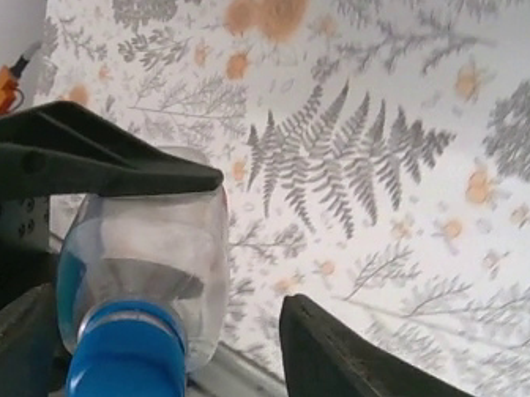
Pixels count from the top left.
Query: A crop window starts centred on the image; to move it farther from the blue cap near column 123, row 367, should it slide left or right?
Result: right
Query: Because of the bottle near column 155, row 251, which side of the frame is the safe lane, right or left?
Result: right
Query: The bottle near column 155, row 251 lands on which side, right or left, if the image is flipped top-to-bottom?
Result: left
